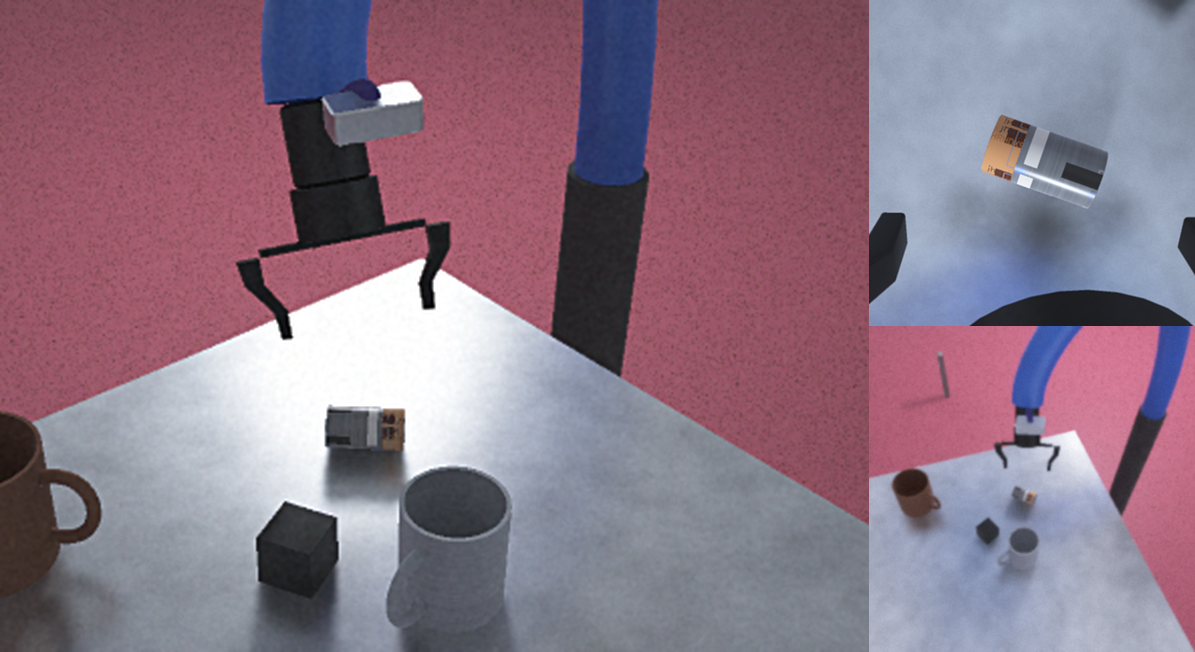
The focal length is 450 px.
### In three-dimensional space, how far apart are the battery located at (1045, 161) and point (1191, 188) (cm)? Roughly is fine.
9

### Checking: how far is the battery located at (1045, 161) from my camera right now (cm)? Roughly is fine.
23

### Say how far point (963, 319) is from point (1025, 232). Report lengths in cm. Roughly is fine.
6

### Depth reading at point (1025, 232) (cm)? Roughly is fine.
26

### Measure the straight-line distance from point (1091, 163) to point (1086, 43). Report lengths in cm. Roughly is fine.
8

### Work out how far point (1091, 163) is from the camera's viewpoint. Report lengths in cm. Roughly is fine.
23

